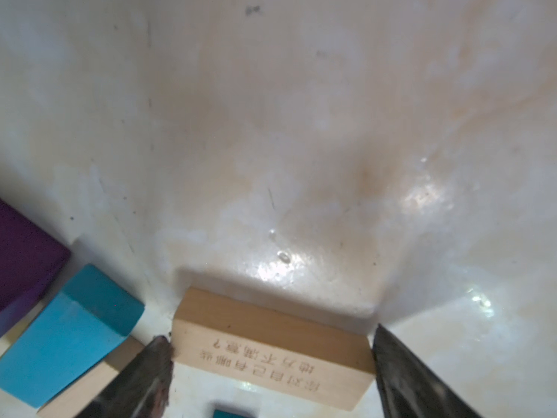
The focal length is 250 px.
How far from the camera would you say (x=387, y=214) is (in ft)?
0.266

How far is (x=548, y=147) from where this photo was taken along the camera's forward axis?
0.225ft

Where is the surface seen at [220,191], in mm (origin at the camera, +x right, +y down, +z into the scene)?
(-19, -6, 83)

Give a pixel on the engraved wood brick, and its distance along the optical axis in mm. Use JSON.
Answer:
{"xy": [271, 357], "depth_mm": 91}

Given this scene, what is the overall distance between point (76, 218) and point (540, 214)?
0.155 meters

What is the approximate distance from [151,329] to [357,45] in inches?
5.15

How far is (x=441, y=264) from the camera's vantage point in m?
0.087

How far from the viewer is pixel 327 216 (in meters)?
0.083

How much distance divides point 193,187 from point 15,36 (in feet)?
0.204

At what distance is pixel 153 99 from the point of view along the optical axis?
0.073 m

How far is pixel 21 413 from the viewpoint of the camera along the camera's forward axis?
6.54 inches

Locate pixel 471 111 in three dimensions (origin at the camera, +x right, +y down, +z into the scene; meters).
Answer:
(0.050, -0.024, 0.066)

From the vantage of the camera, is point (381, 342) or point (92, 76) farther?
point (381, 342)

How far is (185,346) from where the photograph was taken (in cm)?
9.3

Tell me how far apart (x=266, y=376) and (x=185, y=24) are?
109 mm

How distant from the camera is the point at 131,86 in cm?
7.2

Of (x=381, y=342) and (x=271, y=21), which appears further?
(x=381, y=342)

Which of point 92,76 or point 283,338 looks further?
point 283,338
